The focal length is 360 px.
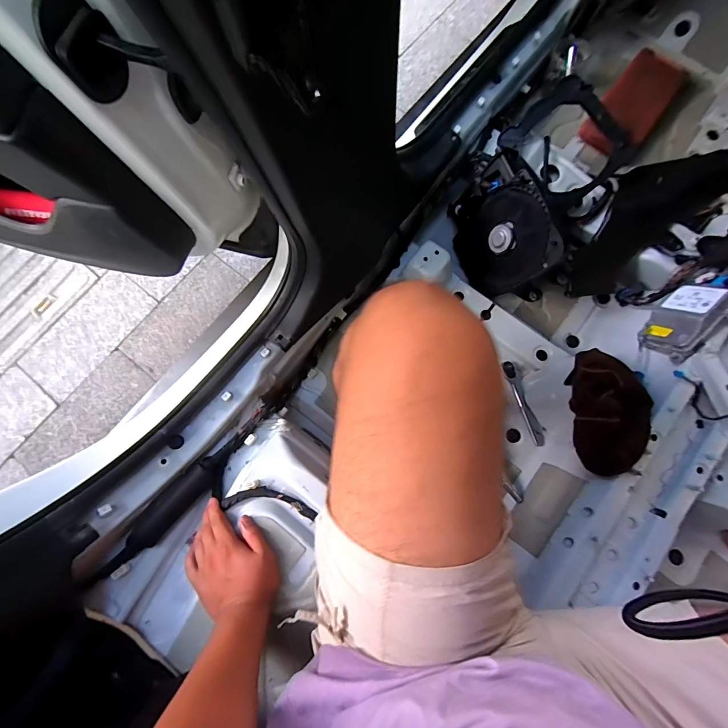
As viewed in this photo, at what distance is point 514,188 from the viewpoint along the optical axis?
0.728 meters

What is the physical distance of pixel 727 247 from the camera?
0.712 metres

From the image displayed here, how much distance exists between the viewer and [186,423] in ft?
2.033

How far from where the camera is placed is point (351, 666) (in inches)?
12.83

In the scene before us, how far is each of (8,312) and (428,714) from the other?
1.434m

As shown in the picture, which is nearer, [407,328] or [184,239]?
[407,328]

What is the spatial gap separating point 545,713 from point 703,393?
65.4 centimetres

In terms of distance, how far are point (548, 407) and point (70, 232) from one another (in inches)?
34.42

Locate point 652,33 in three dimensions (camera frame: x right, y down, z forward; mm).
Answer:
(793, -909, 986)

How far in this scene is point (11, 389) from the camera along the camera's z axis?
3.377ft

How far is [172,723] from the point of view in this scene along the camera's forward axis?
1.045 ft

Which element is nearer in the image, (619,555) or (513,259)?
(619,555)

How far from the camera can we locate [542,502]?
69.8 cm

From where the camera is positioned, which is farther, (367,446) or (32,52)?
(32,52)

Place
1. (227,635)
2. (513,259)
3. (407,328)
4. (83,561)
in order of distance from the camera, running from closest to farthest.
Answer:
(407,328), (227,635), (83,561), (513,259)

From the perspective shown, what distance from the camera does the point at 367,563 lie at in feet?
0.962

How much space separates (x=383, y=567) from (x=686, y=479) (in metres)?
0.667

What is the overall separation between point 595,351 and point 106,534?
887 millimetres

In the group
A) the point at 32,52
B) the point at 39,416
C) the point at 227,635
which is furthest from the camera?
the point at 39,416

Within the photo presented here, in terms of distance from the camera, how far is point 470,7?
4.428ft

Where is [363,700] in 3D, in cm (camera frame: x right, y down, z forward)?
(-0.1, 28.4, 30.2)

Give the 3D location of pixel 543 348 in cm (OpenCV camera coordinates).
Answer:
(39.7, -3.5, 79.3)

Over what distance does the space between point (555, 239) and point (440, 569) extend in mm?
632
